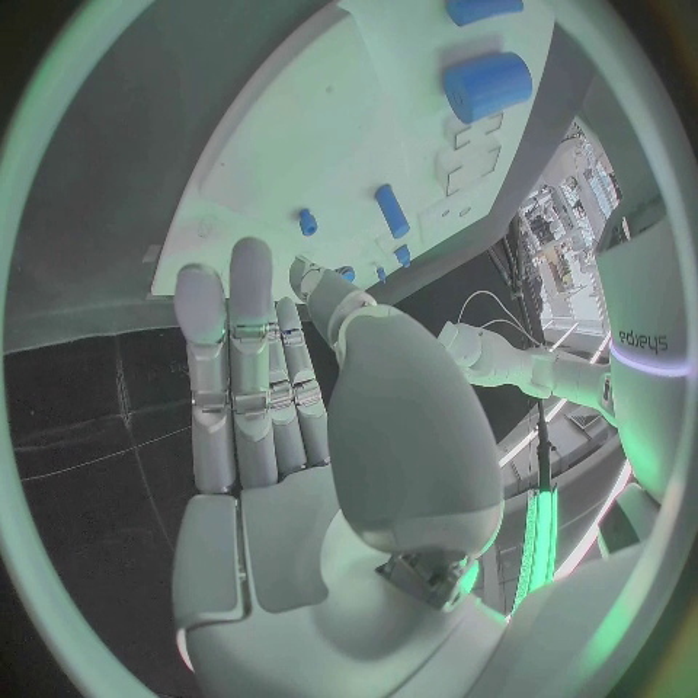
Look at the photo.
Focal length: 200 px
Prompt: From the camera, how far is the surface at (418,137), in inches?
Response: 4.6 in

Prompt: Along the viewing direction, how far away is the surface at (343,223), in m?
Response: 0.189 m

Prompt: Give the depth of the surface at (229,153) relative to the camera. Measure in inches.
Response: 3.0 in

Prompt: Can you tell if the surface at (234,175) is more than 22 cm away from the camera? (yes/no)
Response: no

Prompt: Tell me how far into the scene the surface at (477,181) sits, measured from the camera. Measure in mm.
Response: 184 mm

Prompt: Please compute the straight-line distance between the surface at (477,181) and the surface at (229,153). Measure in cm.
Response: 27.8 cm

